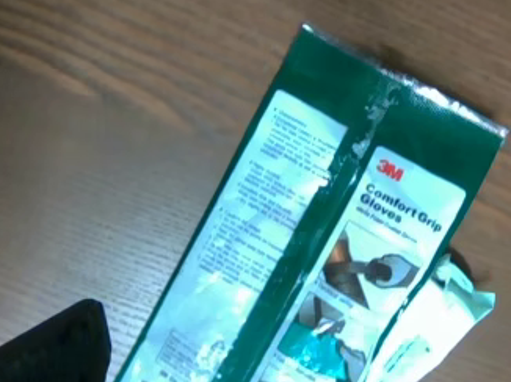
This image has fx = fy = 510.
[INFO] the packet @ (361,165) lateral side vs the fingertips: Right
[INFO] forward gap from the fingertips along the gripper's pointing direction to the packet @ (361,165): 194 mm
